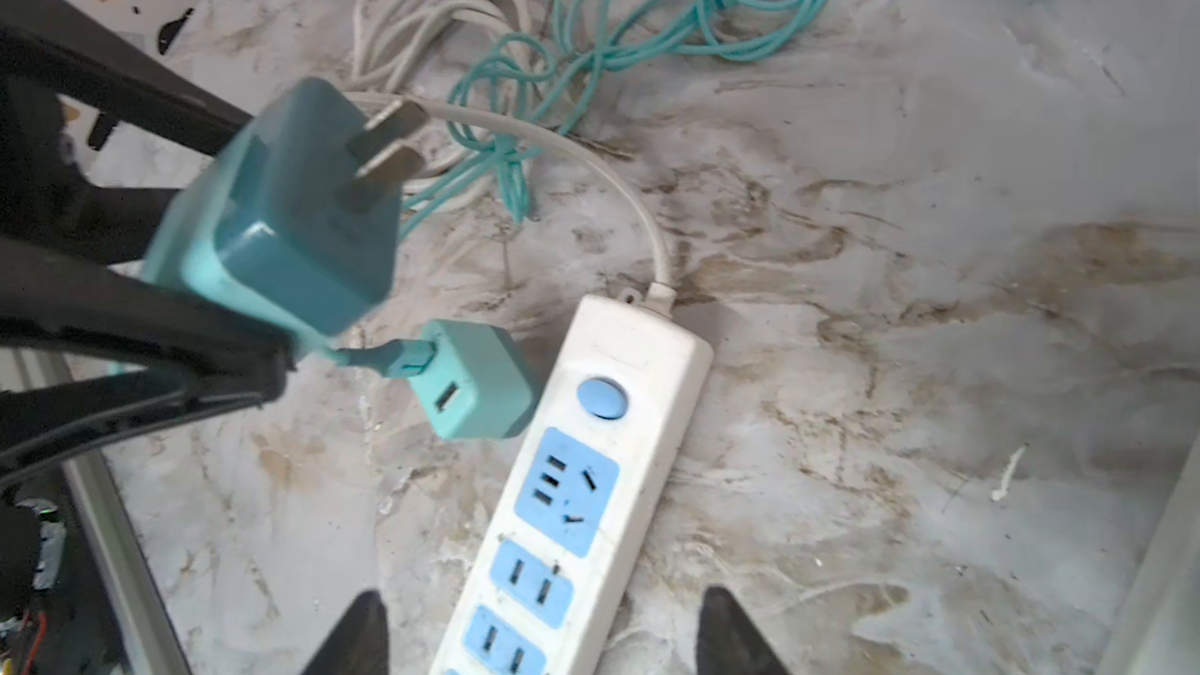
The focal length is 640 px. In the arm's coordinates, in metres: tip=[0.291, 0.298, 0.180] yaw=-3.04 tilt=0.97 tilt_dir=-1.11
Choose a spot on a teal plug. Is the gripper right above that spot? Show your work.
Teal plug: pixel (476, 391)
Spot straight below the gripper: (750, 593)
Error right in the image ≈ -0.071 m
Error up in the image ≈ 0.057 m
Image right, in the arm's axes = (cos(yaw), sin(yaw)) = (cos(-3.04), sin(-3.04)) = (-0.995, -0.101)
Image up, in the arm's axes = (-sin(yaw), cos(yaw)) = (0.101, -0.995)
Move = error right × image right + error up × image up = -0.071 × (-0.995, -0.101) + 0.057 × (0.101, -0.995) = (0.076, -0.050) m
New position = tip + move = (0.291, 0.298) + (0.076, -0.050) = (0.367, 0.248) m
Distance to move = √(0.076² + (-0.050)²) = 0.091 m
Lined up (within 0.02 m)? 0.091 ≥ 0.02, so no
